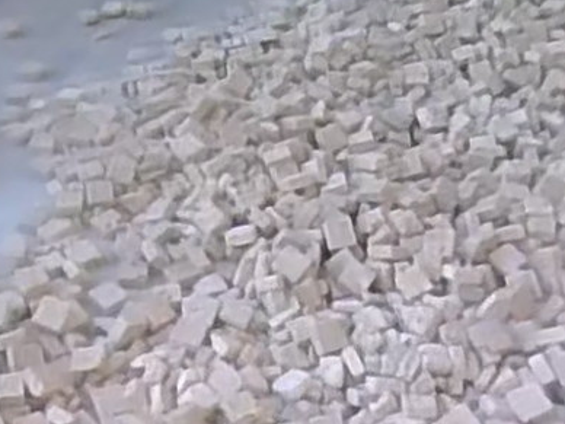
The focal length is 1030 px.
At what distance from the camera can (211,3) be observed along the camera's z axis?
80.1 cm

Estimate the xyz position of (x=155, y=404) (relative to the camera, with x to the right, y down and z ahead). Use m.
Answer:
(-0.057, 0.086, 0.462)

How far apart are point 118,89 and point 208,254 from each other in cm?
17.0

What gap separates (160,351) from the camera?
1.601 feet

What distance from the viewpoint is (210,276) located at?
0.535 metres

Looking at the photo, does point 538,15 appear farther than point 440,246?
Yes

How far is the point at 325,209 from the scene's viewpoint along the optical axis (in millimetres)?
550

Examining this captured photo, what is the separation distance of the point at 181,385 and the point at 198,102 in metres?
0.216

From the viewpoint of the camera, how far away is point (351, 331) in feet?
1.656

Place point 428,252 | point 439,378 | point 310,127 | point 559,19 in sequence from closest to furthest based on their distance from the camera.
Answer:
1. point 439,378
2. point 428,252
3. point 310,127
4. point 559,19

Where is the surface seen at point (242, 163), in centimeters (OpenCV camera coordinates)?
(-2.3, -2.7, 58.2)

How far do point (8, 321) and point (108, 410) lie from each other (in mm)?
70

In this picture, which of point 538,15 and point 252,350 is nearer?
point 252,350

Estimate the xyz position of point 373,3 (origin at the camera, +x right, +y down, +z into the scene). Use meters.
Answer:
(0.066, -0.151, 0.747)

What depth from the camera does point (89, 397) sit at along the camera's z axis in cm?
46.7

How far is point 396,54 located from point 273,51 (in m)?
0.084

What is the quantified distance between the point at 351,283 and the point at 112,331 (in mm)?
123

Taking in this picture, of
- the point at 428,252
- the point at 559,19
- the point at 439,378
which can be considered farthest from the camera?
the point at 559,19

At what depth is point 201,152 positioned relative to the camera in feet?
1.970

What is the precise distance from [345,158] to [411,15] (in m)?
0.182

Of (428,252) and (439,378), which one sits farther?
(428,252)

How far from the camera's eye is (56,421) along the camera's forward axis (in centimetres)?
45.4

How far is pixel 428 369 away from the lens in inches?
18.81
